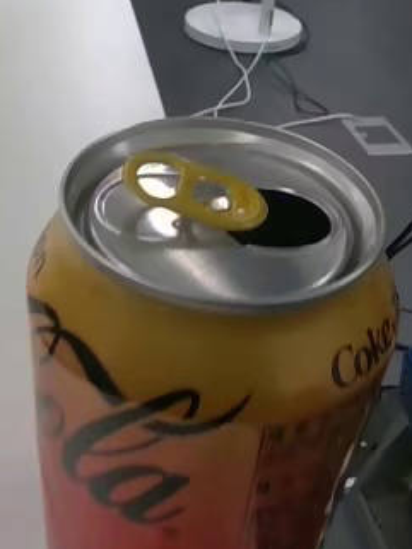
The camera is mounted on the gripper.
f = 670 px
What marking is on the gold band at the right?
The word "Coke" is printed there in dark letters.
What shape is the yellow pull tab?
Oval
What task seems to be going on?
Approaching or inspecting an opened drink
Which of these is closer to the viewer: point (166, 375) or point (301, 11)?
Point (166, 375)
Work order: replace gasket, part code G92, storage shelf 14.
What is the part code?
The part code is G92.
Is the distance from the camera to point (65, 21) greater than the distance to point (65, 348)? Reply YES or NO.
YES
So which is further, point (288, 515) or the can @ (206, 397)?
Point (288, 515)
